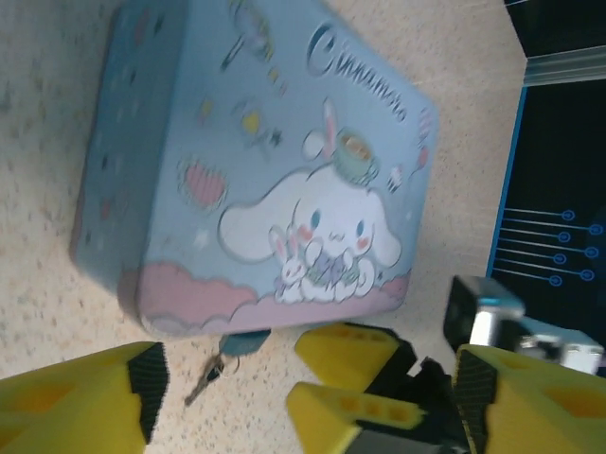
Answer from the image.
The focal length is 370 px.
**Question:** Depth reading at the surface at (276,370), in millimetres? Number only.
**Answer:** 265

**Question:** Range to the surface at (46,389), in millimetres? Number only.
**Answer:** 72

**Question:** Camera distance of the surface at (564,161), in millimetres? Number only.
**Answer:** 626

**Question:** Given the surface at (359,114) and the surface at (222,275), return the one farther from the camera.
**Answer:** surface at (359,114)

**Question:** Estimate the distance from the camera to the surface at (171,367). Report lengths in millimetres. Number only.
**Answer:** 202

